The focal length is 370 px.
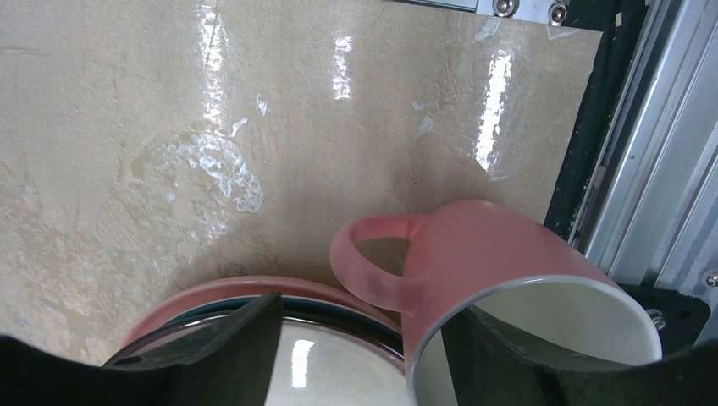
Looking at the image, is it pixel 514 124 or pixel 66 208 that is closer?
pixel 514 124

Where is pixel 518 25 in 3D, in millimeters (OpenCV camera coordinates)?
(75, -89, 179)

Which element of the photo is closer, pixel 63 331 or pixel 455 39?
pixel 455 39

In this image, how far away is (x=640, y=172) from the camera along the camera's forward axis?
0.200m

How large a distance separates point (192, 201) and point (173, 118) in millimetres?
47

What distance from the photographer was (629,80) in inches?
7.43

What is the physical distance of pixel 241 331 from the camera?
9.6 cm

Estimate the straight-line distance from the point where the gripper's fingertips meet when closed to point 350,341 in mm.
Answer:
41

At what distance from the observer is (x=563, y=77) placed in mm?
186

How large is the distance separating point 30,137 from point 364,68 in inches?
7.40

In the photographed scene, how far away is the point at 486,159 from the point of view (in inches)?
7.91

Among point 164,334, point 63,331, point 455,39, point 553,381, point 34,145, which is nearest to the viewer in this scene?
point 553,381

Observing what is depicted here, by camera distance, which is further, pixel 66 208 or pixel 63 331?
pixel 63 331

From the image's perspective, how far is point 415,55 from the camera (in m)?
0.184

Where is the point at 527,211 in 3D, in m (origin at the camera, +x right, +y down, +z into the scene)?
(0.094, 0.002, 0.211)

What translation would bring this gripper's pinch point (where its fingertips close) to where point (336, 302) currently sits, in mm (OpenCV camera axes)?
(-12, 11, 35)

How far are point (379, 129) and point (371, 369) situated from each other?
0.123 m

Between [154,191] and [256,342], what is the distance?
0.144 m

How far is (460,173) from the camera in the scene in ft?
0.669

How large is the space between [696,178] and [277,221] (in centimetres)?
23.4

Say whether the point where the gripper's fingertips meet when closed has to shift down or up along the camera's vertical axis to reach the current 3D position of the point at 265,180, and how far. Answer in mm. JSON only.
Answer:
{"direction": "up", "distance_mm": 51}

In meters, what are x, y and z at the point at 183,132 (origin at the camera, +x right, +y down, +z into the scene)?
(-0.099, -0.041, 0.198)

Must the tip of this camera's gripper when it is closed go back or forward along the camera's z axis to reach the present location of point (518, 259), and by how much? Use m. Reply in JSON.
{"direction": "back", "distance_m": 0.023}

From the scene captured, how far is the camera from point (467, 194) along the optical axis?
8.18 inches

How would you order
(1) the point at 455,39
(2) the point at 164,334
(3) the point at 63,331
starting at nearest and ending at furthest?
1. (2) the point at 164,334
2. (1) the point at 455,39
3. (3) the point at 63,331

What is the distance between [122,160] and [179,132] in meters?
0.039

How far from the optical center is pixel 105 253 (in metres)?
0.224
